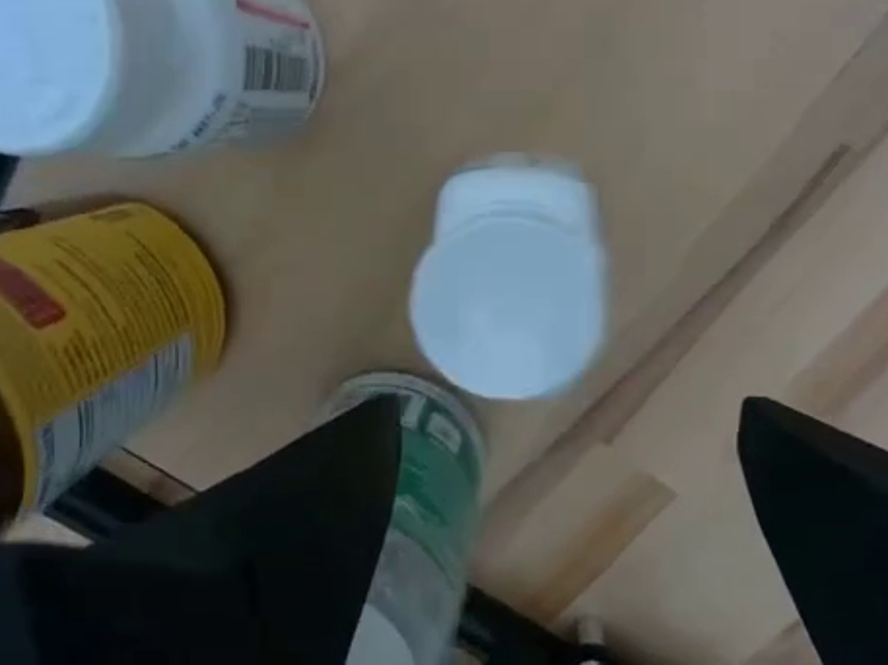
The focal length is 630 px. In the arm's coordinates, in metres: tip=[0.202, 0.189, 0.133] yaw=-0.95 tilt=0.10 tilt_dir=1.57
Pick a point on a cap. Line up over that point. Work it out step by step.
Cap: pixel (510, 279)
Spot straight below the gripper: (582, 378)
Gap right in the picture ≈ -0.015 m
Gap up in the picture ≈ 0.022 m
Picture right, in the arm's axes = (cos(yaw), sin(yaw)) = (cos(-0.95), sin(-0.95)) = (0.582, -0.813)
Picture up, in the arm's axes = (-sin(yaw), cos(yaw)) = (0.813, 0.582)
Move = gap right · picture right + gap up · picture up = -0.015 · (0.582, -0.813) + 0.022 · (0.813, 0.582) = (0.009, 0.025) m
Target = tip + move = (0.202, 0.189) + (0.009, 0.025) = (0.211, 0.214) m
Distance to move = √(0.009² + 0.025²) = 0.027 m
Already lined up (within 0.02 m)? 0.027 ≥ 0.02, so no
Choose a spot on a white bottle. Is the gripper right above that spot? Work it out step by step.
White bottle: pixel (129, 61)
Spot straight below the gripper: (582, 378)
Gap right in the picture ≈ -0.081 m
Gap up in the picture ≈ 0.063 m
Picture right, in the arm's axes = (cos(yaw), sin(yaw)) = (cos(-0.95), sin(-0.95)) = (0.582, -0.813)
Picture up, in the arm's axes = (-sin(yaw), cos(yaw)) = (0.813, 0.582)
Move = gap right · picture right + gap up · picture up = -0.081 · (0.582, -0.813) + 0.063 · (0.813, 0.582) = (0.004, 0.103) m
Target = tip + move = (0.202, 0.189) + (0.004, 0.103) = (0.206, 0.292) m
Distance to move = √(0.004² + 0.103²) = 0.103 m
Lined up (within 0.02 m)? 0.103 ≥ 0.02, so no
